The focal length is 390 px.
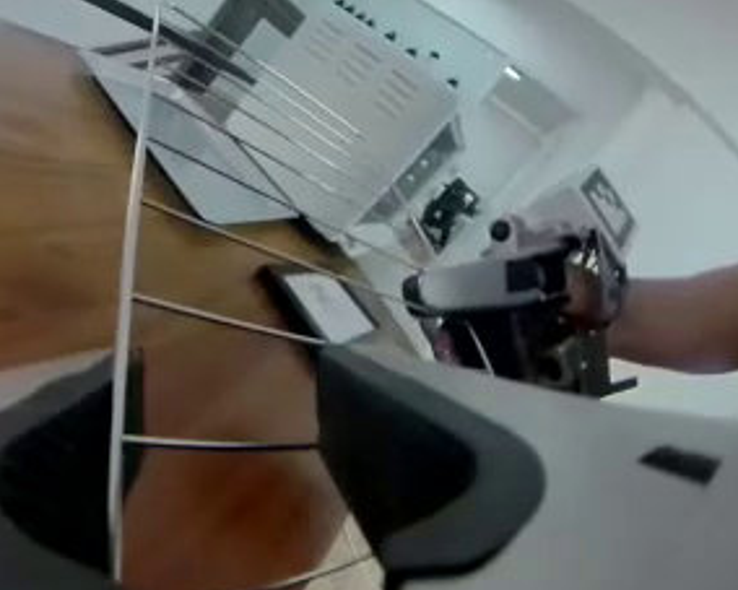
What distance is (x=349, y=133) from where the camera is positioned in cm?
48.8

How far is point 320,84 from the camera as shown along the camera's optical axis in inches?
18.99

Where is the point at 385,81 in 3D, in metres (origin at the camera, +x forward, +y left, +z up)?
(0.460, -0.035, 0.263)

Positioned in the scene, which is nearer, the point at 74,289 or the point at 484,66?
the point at 74,289

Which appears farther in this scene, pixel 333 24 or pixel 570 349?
pixel 333 24

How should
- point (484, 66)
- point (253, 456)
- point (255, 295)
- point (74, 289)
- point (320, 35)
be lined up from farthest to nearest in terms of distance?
point (484, 66) → point (320, 35) → point (255, 295) → point (253, 456) → point (74, 289)

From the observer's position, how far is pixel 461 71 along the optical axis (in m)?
3.889

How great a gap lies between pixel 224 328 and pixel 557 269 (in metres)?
0.240

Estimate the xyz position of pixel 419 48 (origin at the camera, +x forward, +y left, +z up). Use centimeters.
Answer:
(385.3, -71.5, 259.6)

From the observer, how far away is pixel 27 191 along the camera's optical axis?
193mm

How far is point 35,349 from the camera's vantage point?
15.8 cm

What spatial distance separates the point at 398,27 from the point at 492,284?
4600 mm

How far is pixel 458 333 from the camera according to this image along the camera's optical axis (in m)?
0.291

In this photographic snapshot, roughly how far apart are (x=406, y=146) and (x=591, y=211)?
262 mm

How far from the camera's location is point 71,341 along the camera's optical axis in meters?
0.180

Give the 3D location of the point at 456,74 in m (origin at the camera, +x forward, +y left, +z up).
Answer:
(3.899, -1.065, 2.253)

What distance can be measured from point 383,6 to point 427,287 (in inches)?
187.12

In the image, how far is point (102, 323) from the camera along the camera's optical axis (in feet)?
0.668

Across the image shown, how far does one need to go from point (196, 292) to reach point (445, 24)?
15.187ft

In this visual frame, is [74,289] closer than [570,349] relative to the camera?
Yes

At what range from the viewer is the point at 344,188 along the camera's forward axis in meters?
0.508

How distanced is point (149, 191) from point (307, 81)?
294 mm

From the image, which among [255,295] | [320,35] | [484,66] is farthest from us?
[484,66]
